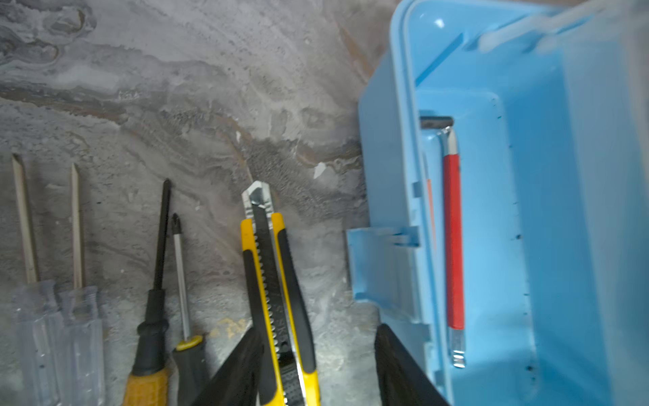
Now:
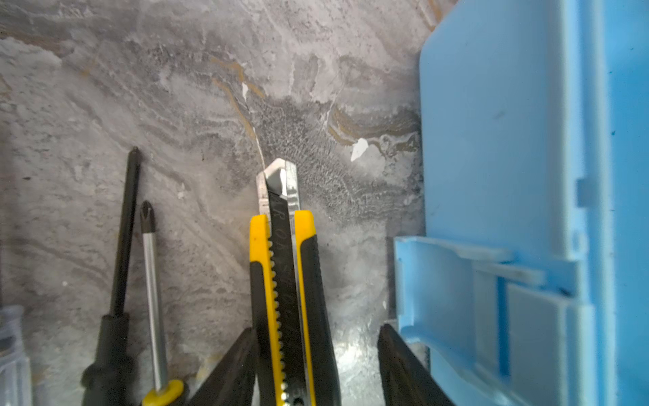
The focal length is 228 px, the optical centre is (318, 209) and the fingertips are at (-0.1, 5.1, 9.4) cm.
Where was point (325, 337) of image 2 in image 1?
[301, 303]
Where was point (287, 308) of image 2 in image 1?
[271, 280]
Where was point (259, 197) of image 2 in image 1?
[245, 207]
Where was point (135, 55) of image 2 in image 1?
[165, 119]
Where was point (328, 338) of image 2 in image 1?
[304, 304]
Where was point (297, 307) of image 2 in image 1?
[278, 279]
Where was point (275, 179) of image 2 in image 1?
[255, 194]
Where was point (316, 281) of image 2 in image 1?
[289, 260]
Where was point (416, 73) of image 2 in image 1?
[357, 115]
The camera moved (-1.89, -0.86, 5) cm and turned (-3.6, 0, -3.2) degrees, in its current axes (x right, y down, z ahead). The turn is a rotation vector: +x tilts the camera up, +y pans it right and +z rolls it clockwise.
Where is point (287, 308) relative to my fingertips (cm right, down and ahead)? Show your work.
Match in image 1: (271, 280)
Lens distortion: small
Without the rotation = (271, 280) rotated by (3.6, 0, 3.2) degrees = (268, 262)
Parallax in y = 262 - 308 = -46 px
Pixels from centre = 262 - 209 = 53 px
Depth = (focal length * move down - pixels from centre * move ahead) / parallax = (228 * (-0.86) - 53 * 5) / (-46) = (-196.08 - 265) / (-46) = -461.08 / (-46) = 10.0 cm
Right of the camera ~ -1.4 cm
Down from the camera ~ 4.0 cm
Offset = (right, down, depth) - fingertips = (-1.4, 4.0, 10.0) - (-0.1, 5.1, 9.4) = (-1.3, -1.1, 0.6) cm
Would the fingertips close on that exact spot? maybe
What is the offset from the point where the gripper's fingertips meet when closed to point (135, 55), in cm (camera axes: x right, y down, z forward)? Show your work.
Match in image 1: (165, 119)
Lens distortion: small
Without the rotation = (165, 119) rotated by (3.6, 0, 3.2) degrees = (166, 93)
Parallax in y = 93 - 55 = 38 px
Pixels from centre = 93 - 209 = -116 px
Depth = (focal length * move down - pixels from centre * move ahead) / parallax = (228 * (-0.86) - (-116) * 5) / 38 = (-196.08 - (-580)) / 38 = 383.92 / 38 = 10.1 cm
Right of the camera ~ -8.1 cm
Down from the camera ~ -6.4 cm
Offset = (right, down, depth) - fingertips = (-8.1, -6.4, 10.1) - (-0.1, 5.1, 9.4) = (-8.0, -11.5, 0.7) cm
Would the fingertips close on that exact spot? no
